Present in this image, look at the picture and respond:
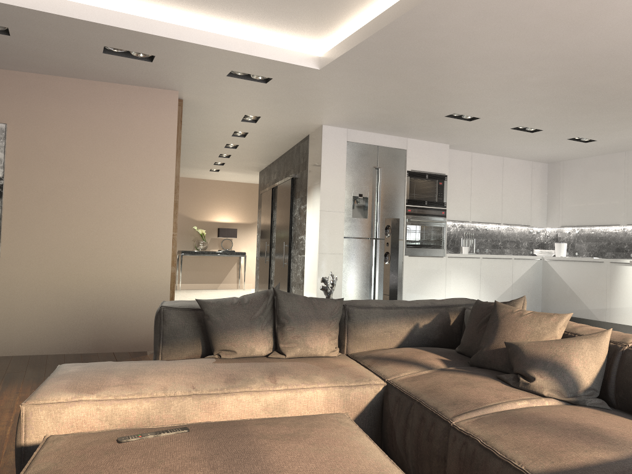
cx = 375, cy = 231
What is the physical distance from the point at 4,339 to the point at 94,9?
9.74ft

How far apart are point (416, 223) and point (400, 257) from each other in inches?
20.1

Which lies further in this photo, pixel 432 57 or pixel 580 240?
pixel 580 240

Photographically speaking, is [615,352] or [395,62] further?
[395,62]

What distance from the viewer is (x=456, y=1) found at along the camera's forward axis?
10.5 feet

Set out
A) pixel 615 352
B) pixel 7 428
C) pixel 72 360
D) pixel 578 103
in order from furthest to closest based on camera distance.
pixel 578 103, pixel 72 360, pixel 7 428, pixel 615 352

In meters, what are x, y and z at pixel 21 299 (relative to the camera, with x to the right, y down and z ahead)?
(-3.11, 0.59, 4.77)

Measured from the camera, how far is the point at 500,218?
27.0ft

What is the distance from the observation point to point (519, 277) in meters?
8.08

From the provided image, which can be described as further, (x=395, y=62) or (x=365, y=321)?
(x=395, y=62)

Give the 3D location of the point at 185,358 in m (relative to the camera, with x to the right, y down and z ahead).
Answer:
(-1.06, 0.70, 3.01)

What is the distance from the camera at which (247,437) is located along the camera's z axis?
167cm

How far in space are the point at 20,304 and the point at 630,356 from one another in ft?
16.0

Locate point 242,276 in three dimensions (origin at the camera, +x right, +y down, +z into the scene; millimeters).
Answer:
(-3120, 1047, 12746)

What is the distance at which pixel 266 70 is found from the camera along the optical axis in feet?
14.9

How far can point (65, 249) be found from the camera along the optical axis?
16.1ft

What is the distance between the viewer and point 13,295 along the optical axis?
475 cm

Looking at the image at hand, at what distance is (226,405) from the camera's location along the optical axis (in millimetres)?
2390

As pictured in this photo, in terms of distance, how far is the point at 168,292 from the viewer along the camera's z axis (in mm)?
5196

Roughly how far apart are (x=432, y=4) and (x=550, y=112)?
2.78m

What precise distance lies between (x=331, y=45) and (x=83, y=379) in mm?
3141

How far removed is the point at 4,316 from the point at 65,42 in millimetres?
2429

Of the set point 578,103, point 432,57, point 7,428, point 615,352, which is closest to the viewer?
point 615,352
